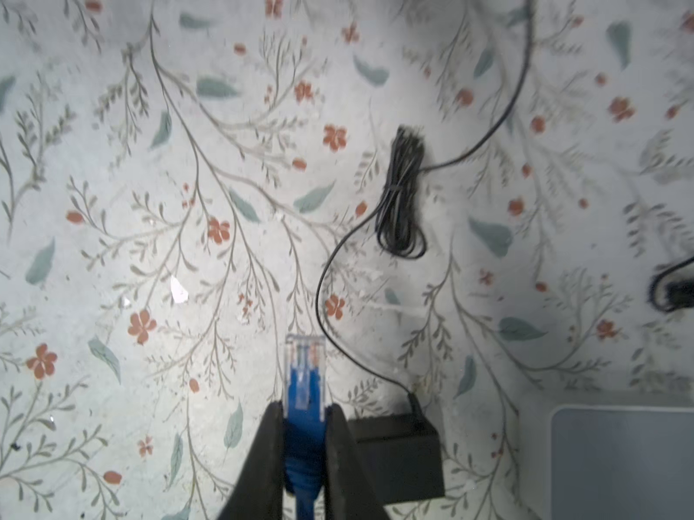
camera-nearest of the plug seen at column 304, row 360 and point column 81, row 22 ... The plug seen at column 304, row 360.
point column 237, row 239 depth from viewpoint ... 181 millimetres.
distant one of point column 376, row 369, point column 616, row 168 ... Point column 616, row 168.
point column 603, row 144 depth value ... 227 millimetres.
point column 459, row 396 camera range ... 204 millimetres.
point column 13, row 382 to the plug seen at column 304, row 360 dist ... 214 millimetres.
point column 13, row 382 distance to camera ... 154 millimetres.
